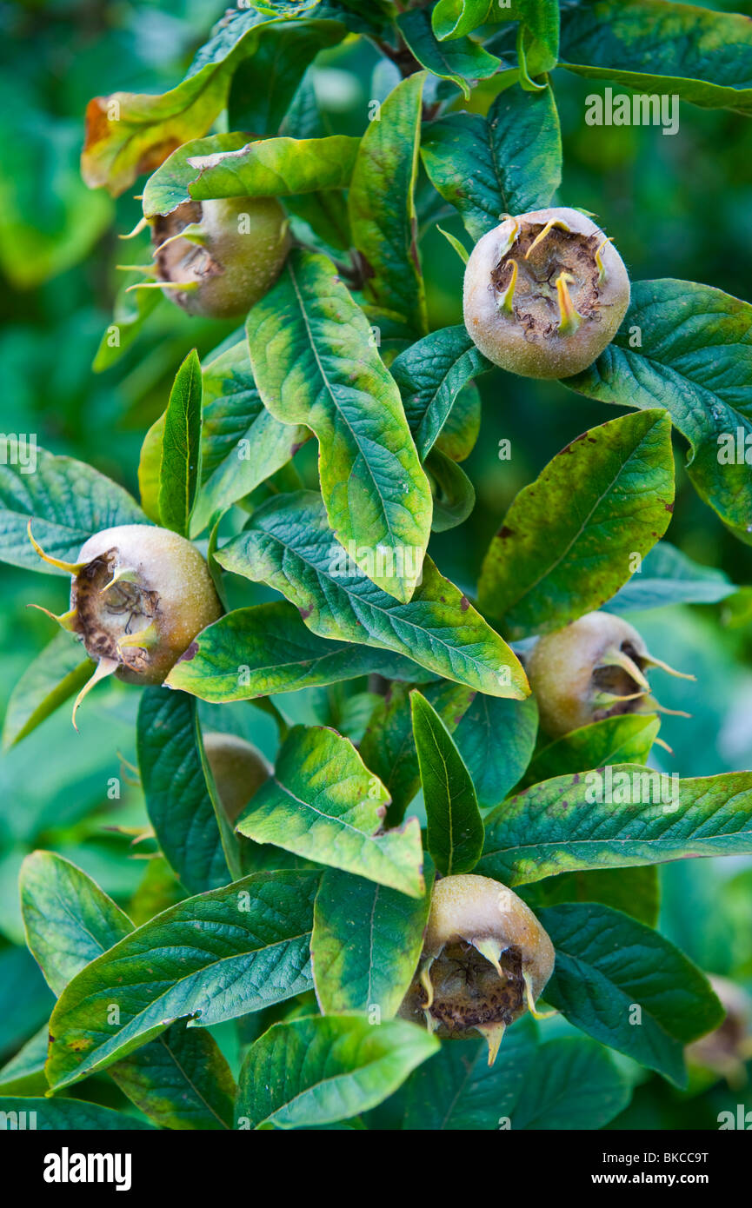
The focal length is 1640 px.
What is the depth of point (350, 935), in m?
0.352
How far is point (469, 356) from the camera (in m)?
0.373
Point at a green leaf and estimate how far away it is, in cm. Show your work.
Location: (345, 417)
Opposite edges: (289, 257), (412, 591)
Size in the image = √((412 - 289)² + (591 - 257)²) = 356 px
True size ≈ 8.0 cm
Depth = focal length × true size / size in the image = 1640 × 8.0 / 356 = 36.9 cm
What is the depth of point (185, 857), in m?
0.398
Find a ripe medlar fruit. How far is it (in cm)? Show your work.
Location: (136, 601)
Opposite edges: (75, 715), (155, 527)
Size in the image = √((155 - 75)² + (715 - 527)²) = 204 px
True size ≈ 4.7 cm
Depth = focal length × true size / size in the image = 1640 × 4.7 / 204 = 37.8 cm
